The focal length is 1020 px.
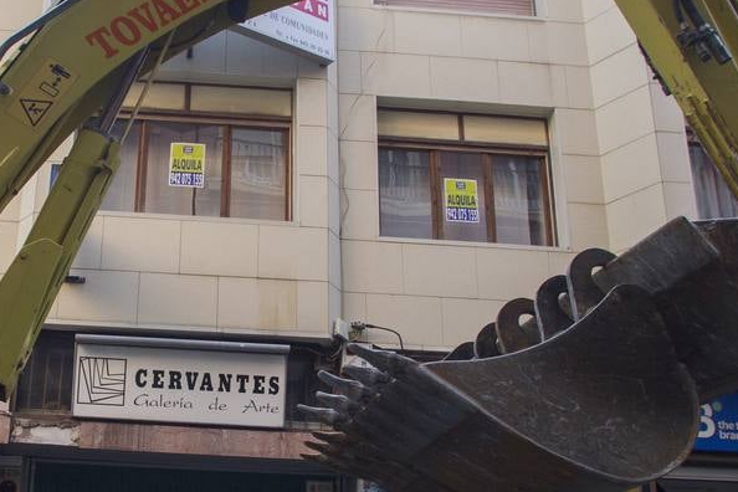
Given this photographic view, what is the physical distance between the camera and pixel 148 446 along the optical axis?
1049 centimetres

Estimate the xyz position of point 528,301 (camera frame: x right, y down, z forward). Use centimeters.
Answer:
(68, 25, 471)

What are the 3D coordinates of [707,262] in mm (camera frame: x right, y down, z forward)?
(1184, 67, 3939)

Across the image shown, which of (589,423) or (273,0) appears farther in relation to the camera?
(273,0)

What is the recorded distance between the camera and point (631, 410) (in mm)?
3891

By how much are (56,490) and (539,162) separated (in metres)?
7.00

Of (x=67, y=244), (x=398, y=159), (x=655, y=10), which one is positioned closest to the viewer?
(x=67, y=244)

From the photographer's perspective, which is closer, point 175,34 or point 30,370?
point 175,34

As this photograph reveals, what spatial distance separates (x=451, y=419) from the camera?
3.51m

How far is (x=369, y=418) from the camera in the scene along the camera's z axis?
3.64m

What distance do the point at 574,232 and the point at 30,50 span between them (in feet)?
29.9

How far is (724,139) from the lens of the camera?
509cm

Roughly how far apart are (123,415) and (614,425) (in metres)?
7.57

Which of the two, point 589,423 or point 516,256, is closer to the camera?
point 589,423

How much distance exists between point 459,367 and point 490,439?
332mm

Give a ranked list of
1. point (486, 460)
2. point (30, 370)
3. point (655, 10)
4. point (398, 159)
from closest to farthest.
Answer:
point (486, 460) → point (655, 10) → point (30, 370) → point (398, 159)

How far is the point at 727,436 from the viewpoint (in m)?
11.7

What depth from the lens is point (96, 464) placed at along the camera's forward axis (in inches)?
429

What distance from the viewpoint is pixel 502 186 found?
42.4 feet

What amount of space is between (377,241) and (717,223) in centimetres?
799

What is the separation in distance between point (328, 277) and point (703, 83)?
654 centimetres

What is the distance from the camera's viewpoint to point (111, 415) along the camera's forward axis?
1046cm

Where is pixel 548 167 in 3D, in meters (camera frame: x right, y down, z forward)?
(2.12, -0.94, 13.11)
